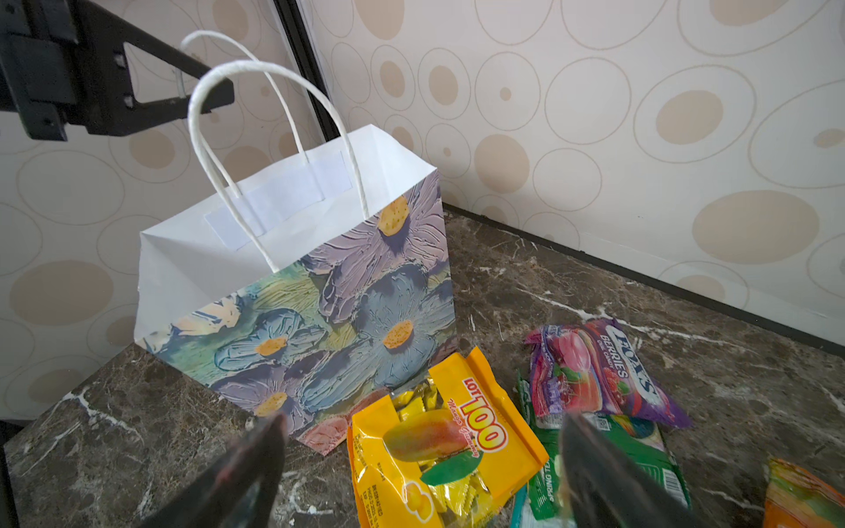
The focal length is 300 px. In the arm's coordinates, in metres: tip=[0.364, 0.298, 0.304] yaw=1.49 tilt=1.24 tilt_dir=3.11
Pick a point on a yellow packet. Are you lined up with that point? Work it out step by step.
Yellow packet: at (439, 457)
Going straight down, the gripper lands at: (456, 516)
Error right in the image ≈ -0.013 m
Error up in the image ≈ 0.042 m
Image right, in the arm's axes = (cos(yaw), sin(yaw)) = (cos(1.49), sin(1.49)) = (0.081, 0.997)
Image up, in the arm's axes = (-sin(yaw), cos(yaw)) = (-0.997, 0.081)
Move = error right * image right + error up * image up = -0.013 * (0.081, 0.997) + 0.042 * (-0.997, 0.081) = (-0.043, -0.010) m
New position = tip + move = (0.364, 0.298) + (-0.043, -0.010) = (0.321, 0.288) m
Length of the move = sqrt((-0.043)^2 + (-0.010)^2) = 0.044 m
Lined up (within 0.02 m)? 0.044 >= 0.02, so no
